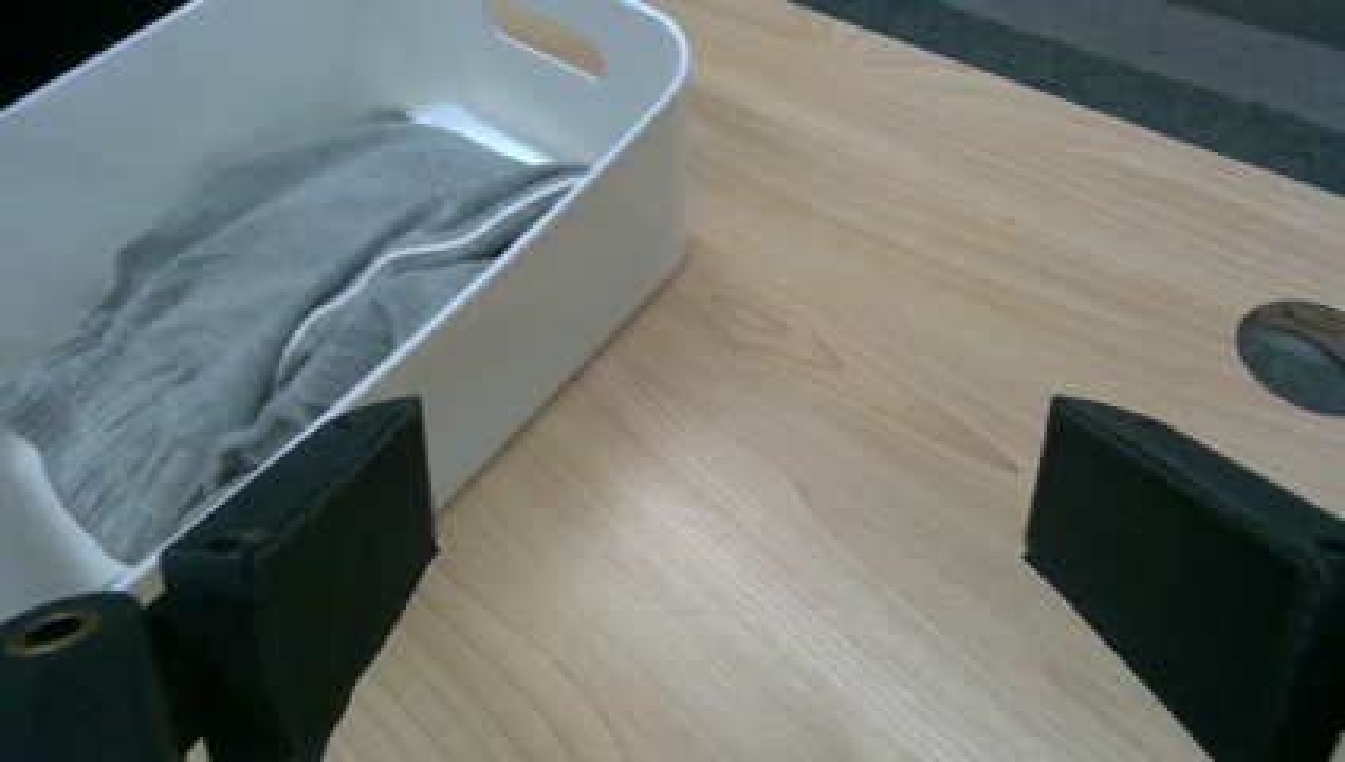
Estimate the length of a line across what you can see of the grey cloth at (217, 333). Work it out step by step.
Physical span ≈ 20.1 cm
Edge pixels: (52, 477), (448, 134)
Apparent span = √((448 − 52)² + (477 − 134)²) = 524 px
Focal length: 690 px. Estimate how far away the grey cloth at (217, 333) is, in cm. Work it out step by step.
Distance from the camera = focal length × physical span / apparent span = 690 × 20.1 / 524 = 26.5 cm
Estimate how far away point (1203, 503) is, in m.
0.07
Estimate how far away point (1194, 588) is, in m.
0.07
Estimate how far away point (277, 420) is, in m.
0.23
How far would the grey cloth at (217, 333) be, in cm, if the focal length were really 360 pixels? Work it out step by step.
Distance from the camera = focal length × physical span / apparent span = 360 × 20.1 / 524 = 13.8 cm
